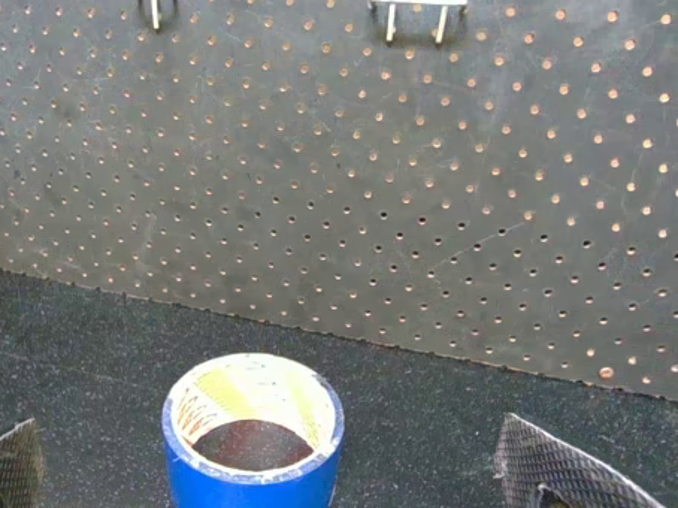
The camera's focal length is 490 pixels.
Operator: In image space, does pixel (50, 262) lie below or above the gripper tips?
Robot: above
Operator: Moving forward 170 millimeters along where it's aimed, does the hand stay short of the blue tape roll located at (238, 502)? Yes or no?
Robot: no
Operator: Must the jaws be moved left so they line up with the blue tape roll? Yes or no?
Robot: yes
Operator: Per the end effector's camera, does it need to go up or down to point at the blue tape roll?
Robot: down
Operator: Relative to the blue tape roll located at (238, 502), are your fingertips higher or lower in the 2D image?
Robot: higher
